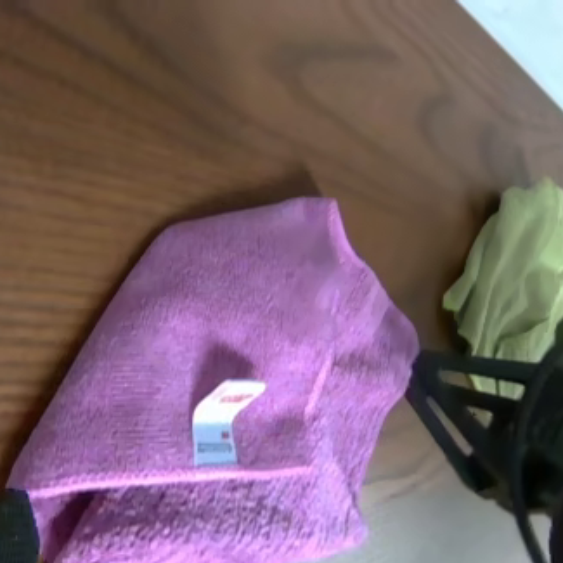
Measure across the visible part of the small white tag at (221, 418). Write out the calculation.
Actual size ≈ 3.2 cm
Edge pixels: (204, 464), (236, 380)
Size in the image = √((236 − 204)² + (464 − 380)²) = 90 px
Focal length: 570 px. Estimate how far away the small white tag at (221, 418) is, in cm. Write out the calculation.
Depth = focal length × actual size ÷ size in the image = 570 × 3.2 ÷ 90 = 20.3 cm
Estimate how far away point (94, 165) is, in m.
0.207
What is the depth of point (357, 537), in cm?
29.7
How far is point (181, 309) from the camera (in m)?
0.206
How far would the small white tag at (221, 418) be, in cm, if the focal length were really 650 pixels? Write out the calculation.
Depth = focal length × actual size ÷ size in the image = 650 × 3.2 ÷ 90 = 23.1 cm
